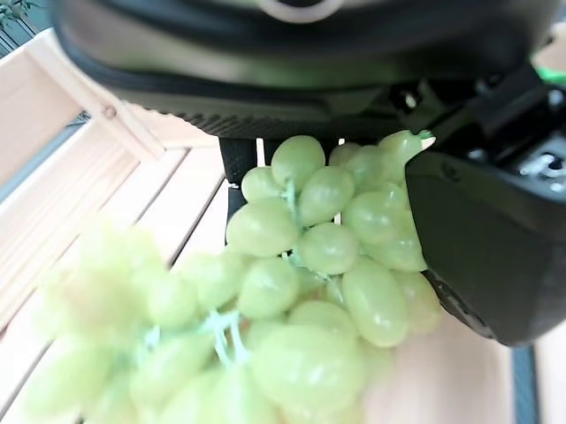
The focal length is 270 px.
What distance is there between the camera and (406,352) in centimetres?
9.5

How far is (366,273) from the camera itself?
0.270 feet

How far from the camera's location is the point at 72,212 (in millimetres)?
240

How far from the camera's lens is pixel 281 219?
82 millimetres

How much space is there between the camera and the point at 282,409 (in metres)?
0.065

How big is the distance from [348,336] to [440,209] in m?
0.041

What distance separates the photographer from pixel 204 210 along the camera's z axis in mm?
206

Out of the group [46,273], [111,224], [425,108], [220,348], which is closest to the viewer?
[425,108]

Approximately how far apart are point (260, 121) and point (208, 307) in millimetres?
56

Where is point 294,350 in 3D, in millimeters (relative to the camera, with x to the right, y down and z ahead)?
(-1, 32, 67)

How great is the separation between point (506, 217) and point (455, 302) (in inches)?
1.59

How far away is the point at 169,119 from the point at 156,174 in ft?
0.176

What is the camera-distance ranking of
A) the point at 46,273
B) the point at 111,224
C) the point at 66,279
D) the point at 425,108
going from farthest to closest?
the point at 46,273
the point at 111,224
the point at 66,279
the point at 425,108

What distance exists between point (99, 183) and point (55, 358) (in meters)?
0.229

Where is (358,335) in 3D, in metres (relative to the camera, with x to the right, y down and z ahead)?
(0.018, 0.033, 0.077)

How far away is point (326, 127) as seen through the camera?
77 mm

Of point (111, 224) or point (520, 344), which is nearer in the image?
point (520, 344)

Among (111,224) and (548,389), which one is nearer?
(548,389)

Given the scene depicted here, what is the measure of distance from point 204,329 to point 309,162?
0.196 feet

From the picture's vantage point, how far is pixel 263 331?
0.076m

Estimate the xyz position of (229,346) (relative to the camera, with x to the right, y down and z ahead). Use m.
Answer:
(-0.019, 0.036, 0.077)

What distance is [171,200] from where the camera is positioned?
227 millimetres

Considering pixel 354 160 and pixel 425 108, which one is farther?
pixel 354 160
